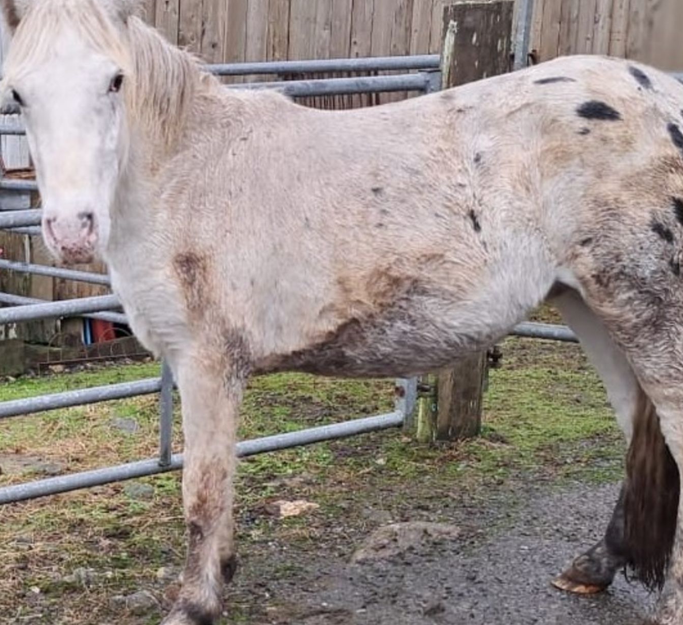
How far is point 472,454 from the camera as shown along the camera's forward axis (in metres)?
5.01

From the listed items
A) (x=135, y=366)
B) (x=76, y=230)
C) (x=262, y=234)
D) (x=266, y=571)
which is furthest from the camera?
(x=135, y=366)

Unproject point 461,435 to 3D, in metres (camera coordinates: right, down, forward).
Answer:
(0.59, 0.61, 5.15)

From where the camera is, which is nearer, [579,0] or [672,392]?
[672,392]

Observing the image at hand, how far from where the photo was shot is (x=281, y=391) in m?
6.00

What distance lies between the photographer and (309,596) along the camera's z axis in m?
3.62

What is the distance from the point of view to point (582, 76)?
10.7 ft

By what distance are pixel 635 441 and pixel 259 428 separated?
2304 millimetres

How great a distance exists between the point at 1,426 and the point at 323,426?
6.55 feet

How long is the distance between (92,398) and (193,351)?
3.25ft

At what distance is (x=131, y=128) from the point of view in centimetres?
309

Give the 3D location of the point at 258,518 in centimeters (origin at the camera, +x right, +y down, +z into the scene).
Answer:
(-34, 84, 428)

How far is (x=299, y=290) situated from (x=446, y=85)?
6.47 feet

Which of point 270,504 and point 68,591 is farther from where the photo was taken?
point 270,504

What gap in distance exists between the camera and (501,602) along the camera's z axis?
358cm

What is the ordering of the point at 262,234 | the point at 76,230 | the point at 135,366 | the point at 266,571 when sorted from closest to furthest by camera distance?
the point at 76,230 → the point at 262,234 → the point at 266,571 → the point at 135,366

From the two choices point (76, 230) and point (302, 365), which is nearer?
point (76, 230)

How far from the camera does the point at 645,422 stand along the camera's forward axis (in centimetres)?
345

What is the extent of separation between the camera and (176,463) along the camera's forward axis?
4.18m

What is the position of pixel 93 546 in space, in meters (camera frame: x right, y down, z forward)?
(-0.95, 0.89, 3.99)

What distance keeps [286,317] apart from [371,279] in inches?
11.3

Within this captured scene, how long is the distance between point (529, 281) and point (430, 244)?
339 millimetres

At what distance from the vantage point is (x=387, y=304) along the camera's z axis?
321 cm
